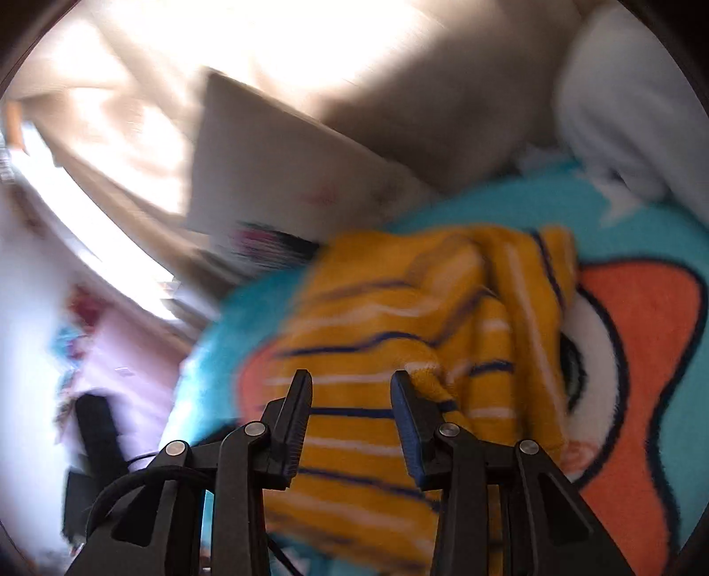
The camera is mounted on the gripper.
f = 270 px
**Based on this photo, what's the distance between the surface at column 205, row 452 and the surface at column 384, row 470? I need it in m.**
Looks like 0.095 metres.

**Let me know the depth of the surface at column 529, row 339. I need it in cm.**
It's roughly 11.4 centimetres from the lens.

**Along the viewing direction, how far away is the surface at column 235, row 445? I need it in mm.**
Somewhere near 67 millimetres.

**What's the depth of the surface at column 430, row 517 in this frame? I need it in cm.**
It's 9.1 centimetres away.

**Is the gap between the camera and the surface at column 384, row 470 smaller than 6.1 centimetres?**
no

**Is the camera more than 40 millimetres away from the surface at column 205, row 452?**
yes

